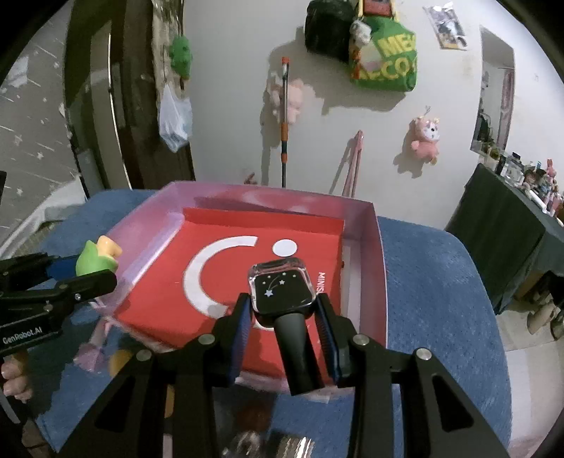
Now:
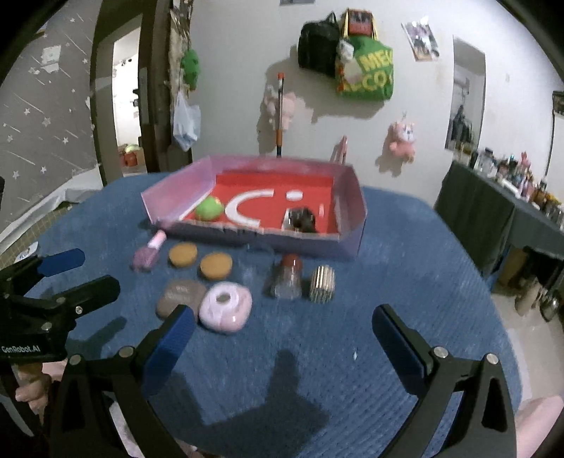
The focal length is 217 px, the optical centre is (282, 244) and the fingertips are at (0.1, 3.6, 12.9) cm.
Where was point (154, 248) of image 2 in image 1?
[97, 347]
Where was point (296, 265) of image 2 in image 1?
[261, 421]
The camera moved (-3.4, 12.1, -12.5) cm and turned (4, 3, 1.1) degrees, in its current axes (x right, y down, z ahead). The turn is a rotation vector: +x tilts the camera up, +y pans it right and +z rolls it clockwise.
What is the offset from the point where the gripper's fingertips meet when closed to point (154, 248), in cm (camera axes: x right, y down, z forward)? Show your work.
In image 1: (97, 347)
Lens distortion: too large to triangulate
Estimated depth ~ 25.3 cm
Right of the camera ~ -17.1 cm
Down from the camera ~ 0.5 cm
From the fingertips = (right, down, depth) - fingertips = (-17.1, 0.5, 25.3) - (0.1, 3.6, 12.9) = (-17.2, -3.1, 12.4) cm
Between the fingers? no
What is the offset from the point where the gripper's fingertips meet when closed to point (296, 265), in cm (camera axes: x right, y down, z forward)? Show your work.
In image 1: (261, 421)
Lens distortion: too large to triangulate
Estimated depth ~ 23.2 cm
Right of the camera = (x - centre x) * depth / focal length = (296 - 282) * 23.2 / 217 = 1.5 cm
Down from the camera = (y - centre y) * depth / focal length = (265 - 244) * 23.2 / 217 = 2.2 cm
From the fingertips = (right, down, depth) - fingertips = (1.5, 2.2, 23.2) - (0.1, 3.6, 12.9) = (1.4, -1.4, 10.3) cm
Between the fingers? no
